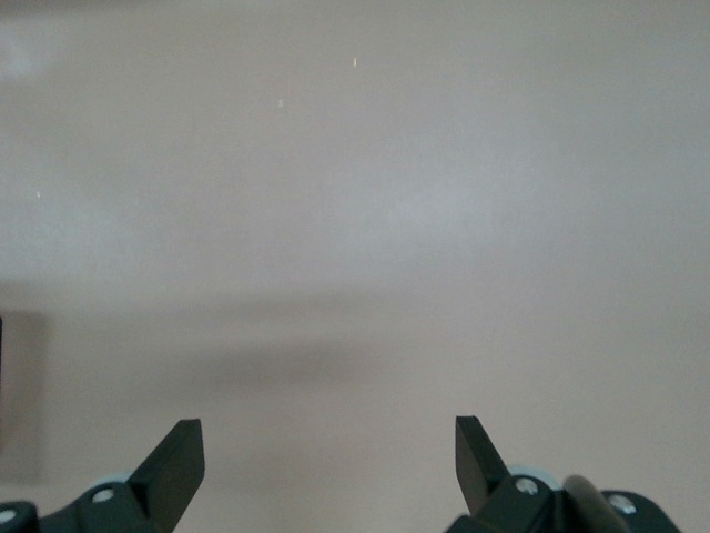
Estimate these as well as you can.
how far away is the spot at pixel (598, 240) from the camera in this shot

571 millimeters.

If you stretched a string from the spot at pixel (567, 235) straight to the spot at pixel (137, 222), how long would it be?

587 millimeters.

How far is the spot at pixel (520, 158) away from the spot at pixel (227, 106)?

400 millimeters.

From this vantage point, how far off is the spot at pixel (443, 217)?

577 millimeters.

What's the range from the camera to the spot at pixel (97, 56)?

582 millimeters.

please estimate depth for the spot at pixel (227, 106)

579 millimeters.

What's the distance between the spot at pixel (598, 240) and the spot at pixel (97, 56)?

725 millimeters.

